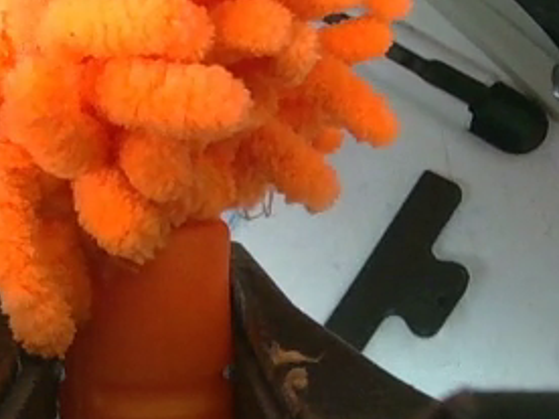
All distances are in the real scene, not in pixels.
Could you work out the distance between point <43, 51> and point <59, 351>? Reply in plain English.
The segment joining point <43, 51> and point <59, 351> has a length of 36 mm.
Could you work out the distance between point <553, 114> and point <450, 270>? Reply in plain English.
The segment joining point <553, 114> and point <450, 270> has a length of 89 mm.
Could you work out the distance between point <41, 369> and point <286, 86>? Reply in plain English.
The segment joining point <41, 369> and point <286, 86> has a length of 46 mm.
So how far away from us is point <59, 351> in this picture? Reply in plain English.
The distance between the camera and point <59, 351> comes out to 95 mm.
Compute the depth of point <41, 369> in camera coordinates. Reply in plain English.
From the viewpoint of this photo, point <41, 369> is 88 mm away.
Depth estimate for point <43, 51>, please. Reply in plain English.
The camera is separated from point <43, 51> by 88 mm.
